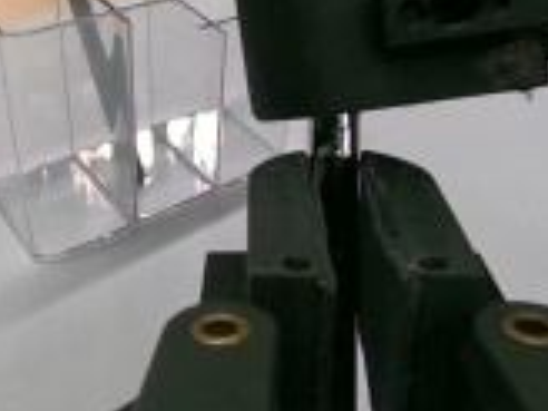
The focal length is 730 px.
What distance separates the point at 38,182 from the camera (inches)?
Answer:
10.2 inches
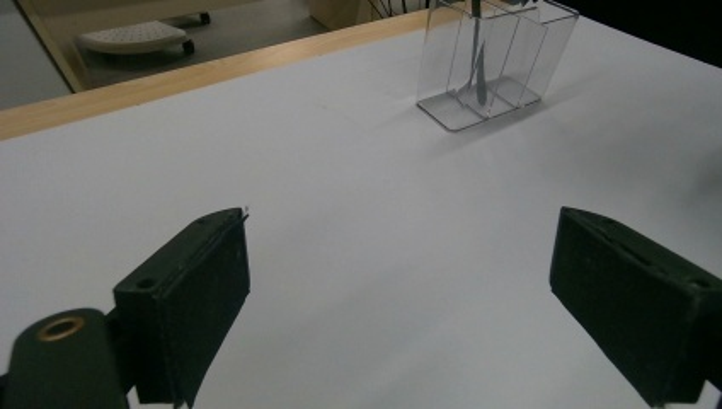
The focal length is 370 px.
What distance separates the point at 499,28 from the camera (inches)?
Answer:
10.8 inches
